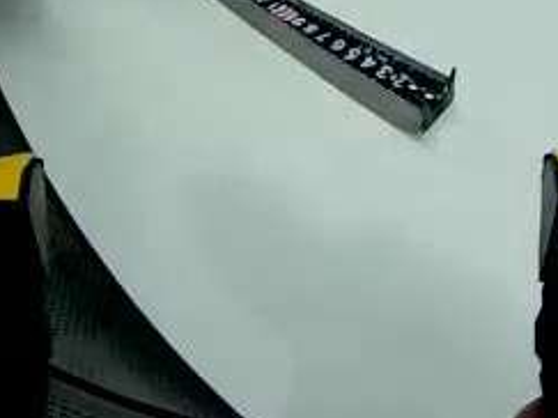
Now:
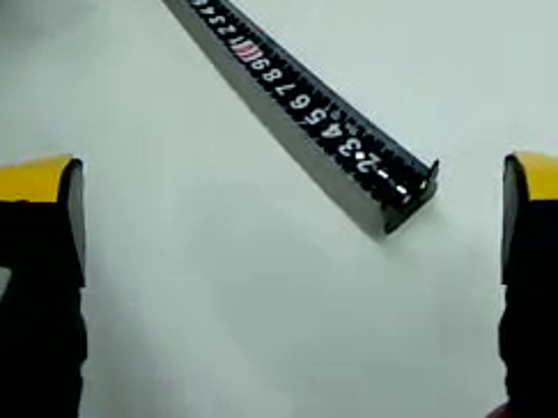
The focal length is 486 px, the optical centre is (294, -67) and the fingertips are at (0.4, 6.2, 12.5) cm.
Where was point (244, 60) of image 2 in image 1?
[288, 21]
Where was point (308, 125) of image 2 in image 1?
[349, 60]
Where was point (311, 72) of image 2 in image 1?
[342, 22]
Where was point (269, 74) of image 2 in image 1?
[308, 28]
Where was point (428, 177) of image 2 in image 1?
[447, 84]
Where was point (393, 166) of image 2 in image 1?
[420, 80]
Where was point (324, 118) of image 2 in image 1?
[360, 54]
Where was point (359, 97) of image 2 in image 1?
[381, 38]
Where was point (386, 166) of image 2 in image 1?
[415, 81]
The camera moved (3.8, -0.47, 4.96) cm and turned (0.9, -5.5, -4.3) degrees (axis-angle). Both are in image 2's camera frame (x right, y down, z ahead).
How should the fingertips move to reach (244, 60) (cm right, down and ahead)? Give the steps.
In image 1: (288, 21)
Lens distortion: small
With the camera's turn undone = (288, 21) rotated by (-0.9, 5.5, 4.3) degrees = (328, 30)
Shift in x = 328 - 244 = 84 px
Pixels from centre = 328 - 294 = 34 px
Depth = (focal length * move right - pixels from centre * move ahead) / shift = (486 * 3.8 - 34 * 4.96) / 84 = (1846.8 - 168.64) / 84 = 1678.16 / 84 = 20.0 cm
Right of the camera ~ -2.1 cm
Down from the camera ~ 5.4 cm
From the fingertips = (right, down, depth) - fingertips = (-2.1, 5.4, 20.0) - (0.4, 6.2, 12.5) = (-2.5, -0.8, 7.5) cm
Is that point where the fingertips would close? no
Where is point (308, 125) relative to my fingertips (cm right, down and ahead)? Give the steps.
In image 1: (349, 60)
Lens distortion: small
With the camera's turn undone = (349, 60) rotated by (-0.9, 5.5, 4.3) degrees = (387, 76)
Shift in x = 387 - 308 = 79 px
Pixels from centre = 387 - 294 = 93 px
Depth = (focal length * move right - pixels from centre * move ahead) / shift = (486 * 3.8 - 93 * 4.96) / 79 = (1846.8 - 461.28) / 79 = 1385.52 / 79 = 17.5 cm
Right of the camera ~ 0.5 cm
Down from the camera ~ 7.3 cm
From the fingertips = (right, down, depth) - fingertips = (0.5, 7.3, 17.5) - (0.4, 6.2, 12.5) = (0.1, 1.1, 5.0) cm
Is that point where the fingertips would close? no
